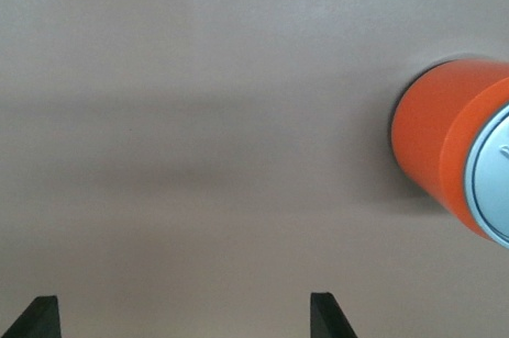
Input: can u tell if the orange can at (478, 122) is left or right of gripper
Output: Right.
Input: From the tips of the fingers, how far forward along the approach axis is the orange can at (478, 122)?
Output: 22.4 cm.
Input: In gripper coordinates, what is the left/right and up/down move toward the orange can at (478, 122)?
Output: Right 25.3 cm, then up 5.5 cm.
